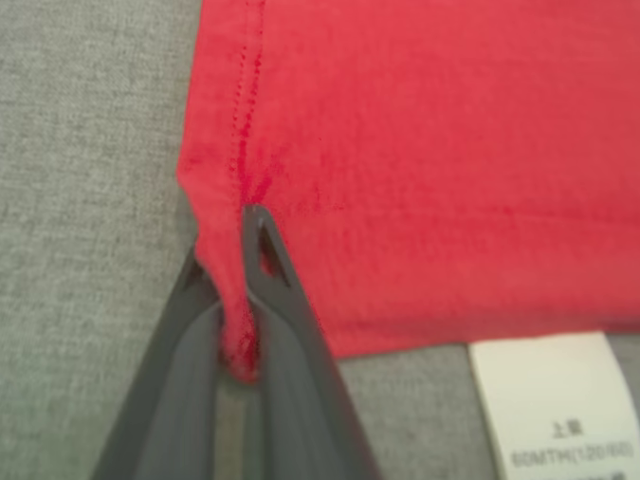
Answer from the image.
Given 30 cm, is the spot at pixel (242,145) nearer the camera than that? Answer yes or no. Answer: Yes
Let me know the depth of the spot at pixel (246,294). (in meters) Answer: 0.082 m
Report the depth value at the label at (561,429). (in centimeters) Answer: 9.6 cm
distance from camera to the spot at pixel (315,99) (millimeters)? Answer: 116 mm
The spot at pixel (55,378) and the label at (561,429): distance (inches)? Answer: 3.6 in
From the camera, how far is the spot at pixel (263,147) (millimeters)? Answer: 106 mm
